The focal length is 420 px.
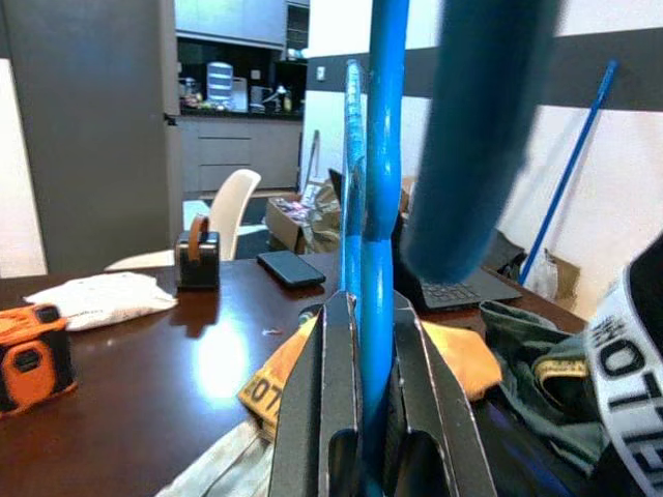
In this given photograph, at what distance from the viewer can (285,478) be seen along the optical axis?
0.206 feet

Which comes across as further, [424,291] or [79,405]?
[424,291]

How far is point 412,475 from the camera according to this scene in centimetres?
6.9

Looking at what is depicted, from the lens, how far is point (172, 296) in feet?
2.111

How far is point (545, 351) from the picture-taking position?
42.0cm

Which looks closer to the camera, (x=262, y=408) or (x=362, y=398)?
(x=362, y=398)

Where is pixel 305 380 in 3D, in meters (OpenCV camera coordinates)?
(-0.006, 0.025, 0.078)

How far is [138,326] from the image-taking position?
555mm

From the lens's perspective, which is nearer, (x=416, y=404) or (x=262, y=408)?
(x=416, y=404)

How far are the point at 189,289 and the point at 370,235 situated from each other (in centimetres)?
63.7

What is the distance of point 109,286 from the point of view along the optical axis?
23.44 inches

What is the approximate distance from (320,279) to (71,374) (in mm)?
394

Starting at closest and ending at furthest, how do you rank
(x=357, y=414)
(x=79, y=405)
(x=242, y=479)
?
(x=357, y=414) → (x=242, y=479) → (x=79, y=405)

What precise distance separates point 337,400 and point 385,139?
0.048m

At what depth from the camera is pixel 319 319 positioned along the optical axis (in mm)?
94

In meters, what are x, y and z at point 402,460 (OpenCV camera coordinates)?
(0.011, 0.035, 0.069)

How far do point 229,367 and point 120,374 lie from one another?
117 millimetres

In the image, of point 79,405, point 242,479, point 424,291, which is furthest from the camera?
point 424,291

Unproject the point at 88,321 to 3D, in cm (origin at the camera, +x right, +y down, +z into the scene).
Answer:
(-31.5, 9.7, 53.9)

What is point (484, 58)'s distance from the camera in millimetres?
72

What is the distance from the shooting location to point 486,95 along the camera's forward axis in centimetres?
7.4

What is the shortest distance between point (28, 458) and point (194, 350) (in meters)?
0.194

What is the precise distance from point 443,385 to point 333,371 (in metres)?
0.020
